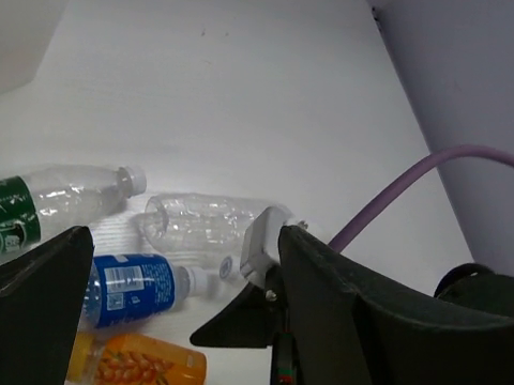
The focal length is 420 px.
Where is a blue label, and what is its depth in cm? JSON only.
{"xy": [136, 282], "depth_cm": 36.0}
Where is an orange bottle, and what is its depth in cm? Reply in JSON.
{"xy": [150, 379], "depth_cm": 33.2}
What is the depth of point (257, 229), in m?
0.220
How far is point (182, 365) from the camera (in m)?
0.344
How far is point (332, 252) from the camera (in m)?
0.113
